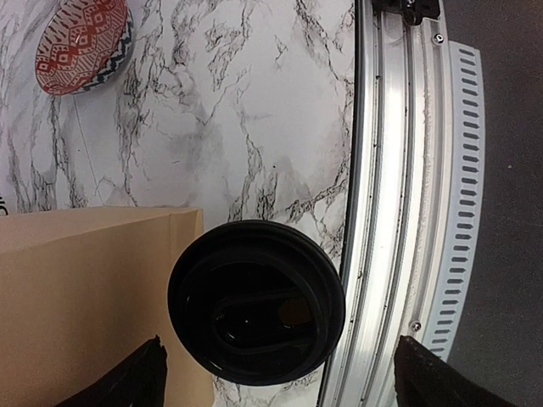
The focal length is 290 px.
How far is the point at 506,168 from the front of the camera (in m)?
0.218

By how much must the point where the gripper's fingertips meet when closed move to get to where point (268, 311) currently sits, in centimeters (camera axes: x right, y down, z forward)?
(-0.5, -0.9, 2.6)

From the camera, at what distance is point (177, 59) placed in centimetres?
23.3

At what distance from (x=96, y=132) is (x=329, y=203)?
0.240 metres

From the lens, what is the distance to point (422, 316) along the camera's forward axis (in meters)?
0.236

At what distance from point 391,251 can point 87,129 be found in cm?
32.1

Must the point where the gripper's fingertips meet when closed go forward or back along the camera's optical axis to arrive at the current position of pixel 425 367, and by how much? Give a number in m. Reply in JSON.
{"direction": "back", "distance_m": 0.024}

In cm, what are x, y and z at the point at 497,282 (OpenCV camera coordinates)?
(22.6, 7.5, 22.7)

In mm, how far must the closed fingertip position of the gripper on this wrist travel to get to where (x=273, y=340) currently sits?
26

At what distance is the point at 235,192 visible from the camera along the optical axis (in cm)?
23.9

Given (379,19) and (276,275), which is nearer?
(276,275)

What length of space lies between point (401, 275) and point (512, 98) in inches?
8.61

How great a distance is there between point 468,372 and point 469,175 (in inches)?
8.65

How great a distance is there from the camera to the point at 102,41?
228mm

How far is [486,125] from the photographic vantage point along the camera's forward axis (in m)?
0.217

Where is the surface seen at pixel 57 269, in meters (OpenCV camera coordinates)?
(-0.081, 0.022, 0.083)

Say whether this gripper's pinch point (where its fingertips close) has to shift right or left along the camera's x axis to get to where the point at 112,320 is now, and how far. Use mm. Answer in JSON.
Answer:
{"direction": "left", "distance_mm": 79}

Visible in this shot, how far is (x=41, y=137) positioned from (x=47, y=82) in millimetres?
91

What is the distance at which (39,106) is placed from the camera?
0.251 meters

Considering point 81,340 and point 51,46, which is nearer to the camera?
point 81,340

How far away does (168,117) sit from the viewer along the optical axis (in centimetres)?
23.8

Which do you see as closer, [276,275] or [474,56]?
[276,275]

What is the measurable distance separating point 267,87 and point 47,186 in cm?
27.1

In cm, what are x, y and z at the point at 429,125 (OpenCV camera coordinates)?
(13.5, -7.4, 22.2)

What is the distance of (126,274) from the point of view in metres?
0.130
